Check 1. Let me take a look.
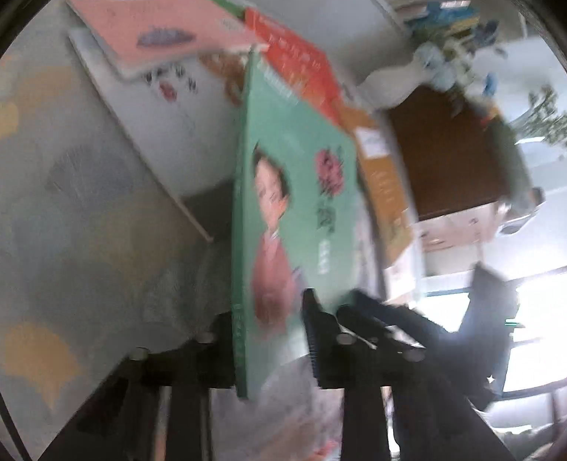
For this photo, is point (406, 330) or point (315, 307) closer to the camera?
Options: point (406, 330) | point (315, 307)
point (315, 307)
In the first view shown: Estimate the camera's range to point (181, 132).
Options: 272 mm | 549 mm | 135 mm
135 mm
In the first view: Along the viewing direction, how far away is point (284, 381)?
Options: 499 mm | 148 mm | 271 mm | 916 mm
148 mm
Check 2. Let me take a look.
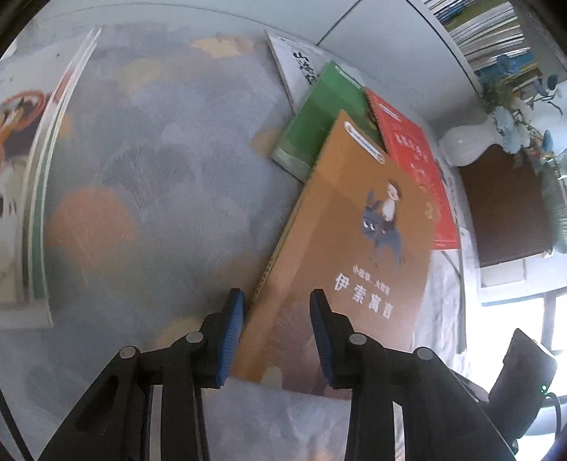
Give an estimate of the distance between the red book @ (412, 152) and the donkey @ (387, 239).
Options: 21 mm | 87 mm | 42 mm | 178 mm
178 mm
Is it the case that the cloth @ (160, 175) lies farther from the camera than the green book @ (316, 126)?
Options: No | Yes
No
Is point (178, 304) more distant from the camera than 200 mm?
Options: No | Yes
No
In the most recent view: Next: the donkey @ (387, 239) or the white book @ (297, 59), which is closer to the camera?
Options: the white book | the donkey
the donkey
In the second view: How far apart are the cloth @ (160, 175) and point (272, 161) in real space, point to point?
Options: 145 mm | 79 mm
79 mm
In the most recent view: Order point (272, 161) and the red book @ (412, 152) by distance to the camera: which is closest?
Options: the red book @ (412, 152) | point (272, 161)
point (272, 161)
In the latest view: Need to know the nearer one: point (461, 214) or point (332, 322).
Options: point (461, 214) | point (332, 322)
point (332, 322)
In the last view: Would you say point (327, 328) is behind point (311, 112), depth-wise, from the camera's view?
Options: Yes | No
No
